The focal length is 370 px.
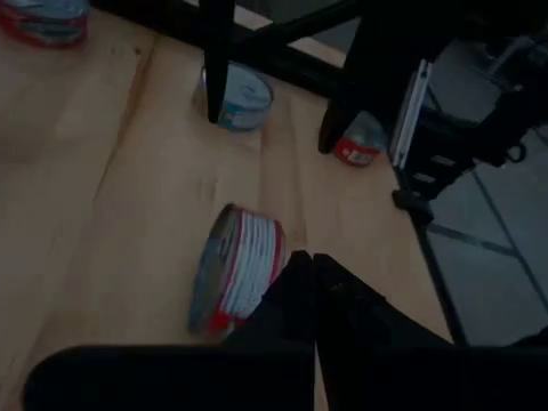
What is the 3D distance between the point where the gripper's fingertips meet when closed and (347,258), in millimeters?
256

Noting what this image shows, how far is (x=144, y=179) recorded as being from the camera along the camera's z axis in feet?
1.04

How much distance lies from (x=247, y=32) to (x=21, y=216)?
1.231ft

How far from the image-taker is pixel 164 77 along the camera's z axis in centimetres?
41.7

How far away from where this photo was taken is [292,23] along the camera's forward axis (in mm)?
485

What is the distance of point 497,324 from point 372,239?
5.827ft

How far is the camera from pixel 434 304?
36.7 centimetres

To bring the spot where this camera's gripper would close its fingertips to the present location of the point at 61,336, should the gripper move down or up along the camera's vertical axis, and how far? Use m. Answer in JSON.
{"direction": "down", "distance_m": 0.056}

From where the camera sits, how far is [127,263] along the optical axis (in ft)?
0.86

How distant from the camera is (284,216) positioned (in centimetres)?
35.7

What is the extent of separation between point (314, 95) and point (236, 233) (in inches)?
14.97

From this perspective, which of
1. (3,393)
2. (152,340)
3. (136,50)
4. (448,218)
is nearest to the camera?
(3,393)

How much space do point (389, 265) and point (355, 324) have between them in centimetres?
33.0

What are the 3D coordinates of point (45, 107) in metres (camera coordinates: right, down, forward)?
(-0.195, -0.083, 0.320)

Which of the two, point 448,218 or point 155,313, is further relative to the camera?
point 448,218

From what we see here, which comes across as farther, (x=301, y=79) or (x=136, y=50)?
(x=301, y=79)

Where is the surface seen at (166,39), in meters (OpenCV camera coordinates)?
(-0.135, -0.208, 0.467)

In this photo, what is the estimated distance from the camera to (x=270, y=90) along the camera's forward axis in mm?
429

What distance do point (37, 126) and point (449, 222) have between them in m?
2.24

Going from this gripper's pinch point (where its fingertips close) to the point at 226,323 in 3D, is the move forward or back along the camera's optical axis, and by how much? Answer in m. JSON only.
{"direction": "forward", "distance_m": 0.100}

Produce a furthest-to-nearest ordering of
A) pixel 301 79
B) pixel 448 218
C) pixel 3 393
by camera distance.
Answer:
pixel 448 218 > pixel 301 79 > pixel 3 393

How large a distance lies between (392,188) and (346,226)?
0.399 ft

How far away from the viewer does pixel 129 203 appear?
29.4 cm

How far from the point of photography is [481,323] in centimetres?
171.9

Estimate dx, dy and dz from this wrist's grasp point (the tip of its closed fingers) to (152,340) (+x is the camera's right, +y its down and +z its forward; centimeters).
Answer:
(-9.1, 6.6, 12.8)

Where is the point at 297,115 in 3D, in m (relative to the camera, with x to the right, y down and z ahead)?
(0.031, -0.117, 0.483)

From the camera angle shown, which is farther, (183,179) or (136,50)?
(136,50)
